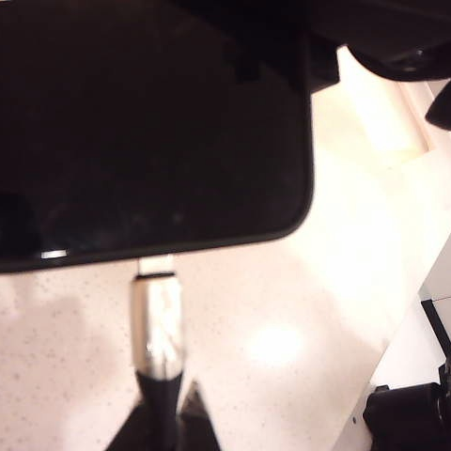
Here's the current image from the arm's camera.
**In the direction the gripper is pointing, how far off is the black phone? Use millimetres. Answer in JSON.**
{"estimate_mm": 8}

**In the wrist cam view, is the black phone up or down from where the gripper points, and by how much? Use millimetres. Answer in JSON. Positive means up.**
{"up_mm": 58}

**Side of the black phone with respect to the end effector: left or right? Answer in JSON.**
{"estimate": "left"}

